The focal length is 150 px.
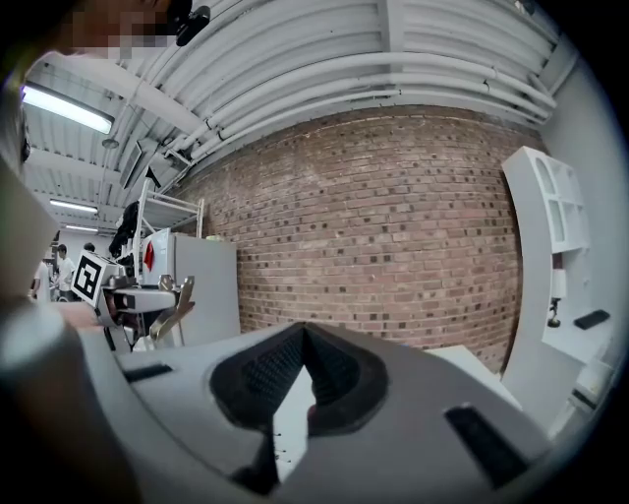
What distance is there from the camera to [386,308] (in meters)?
0.80

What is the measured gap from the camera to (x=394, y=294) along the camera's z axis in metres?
0.80

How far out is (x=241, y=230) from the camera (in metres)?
1.16

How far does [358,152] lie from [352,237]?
609 mm

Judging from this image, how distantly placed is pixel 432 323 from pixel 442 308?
4.22 inches

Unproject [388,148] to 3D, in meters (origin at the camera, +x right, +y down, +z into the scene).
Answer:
(0.533, -0.708, 0.830)

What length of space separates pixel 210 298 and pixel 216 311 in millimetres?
105

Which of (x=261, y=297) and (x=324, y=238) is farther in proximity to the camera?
(x=261, y=297)

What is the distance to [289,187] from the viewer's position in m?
1.04

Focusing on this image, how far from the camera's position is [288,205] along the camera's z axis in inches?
40.69

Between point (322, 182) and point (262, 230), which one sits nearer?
point (322, 182)

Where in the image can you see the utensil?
(175, 314)

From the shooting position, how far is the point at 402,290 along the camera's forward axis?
2.564ft

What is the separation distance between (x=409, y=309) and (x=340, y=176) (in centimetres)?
94.6

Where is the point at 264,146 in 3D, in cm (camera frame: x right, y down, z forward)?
(-41.0, -94.5, 114.2)

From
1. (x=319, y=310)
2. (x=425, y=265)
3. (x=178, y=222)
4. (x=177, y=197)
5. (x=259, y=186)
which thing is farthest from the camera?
(x=177, y=197)

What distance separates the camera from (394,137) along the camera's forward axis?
32.18 inches

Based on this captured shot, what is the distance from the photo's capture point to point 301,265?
986mm
